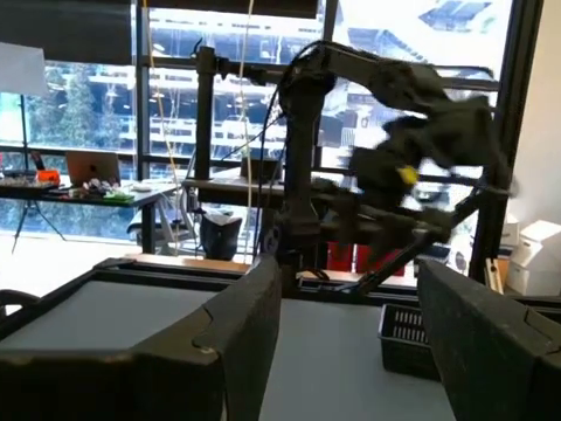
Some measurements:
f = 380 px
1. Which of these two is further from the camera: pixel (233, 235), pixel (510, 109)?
Pixel (233, 235).
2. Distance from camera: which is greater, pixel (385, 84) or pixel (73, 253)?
Pixel (73, 253).
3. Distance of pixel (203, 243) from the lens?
3.11 meters.
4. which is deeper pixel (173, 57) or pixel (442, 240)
Pixel (173, 57).
